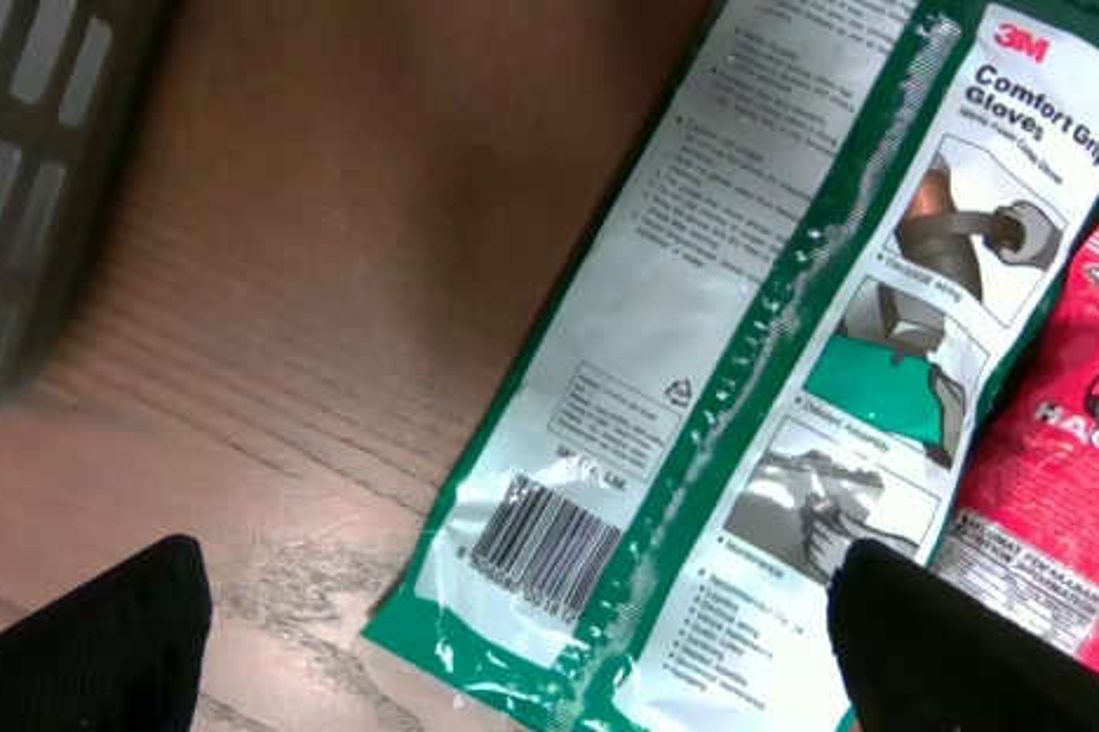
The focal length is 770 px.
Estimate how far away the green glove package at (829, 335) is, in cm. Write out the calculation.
Actual size ≈ 12.7 cm
Endpoints: (605, 213), (980, 418)
Size in the image = √((980 - 605)² + (418 - 213)²) = 427 px
Depth = focal length × actual size / size in the image = 770 × 12.7 / 427 = 22.9 cm
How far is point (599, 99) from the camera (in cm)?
24.2
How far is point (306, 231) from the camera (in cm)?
23.8
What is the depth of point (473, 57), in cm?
24.1
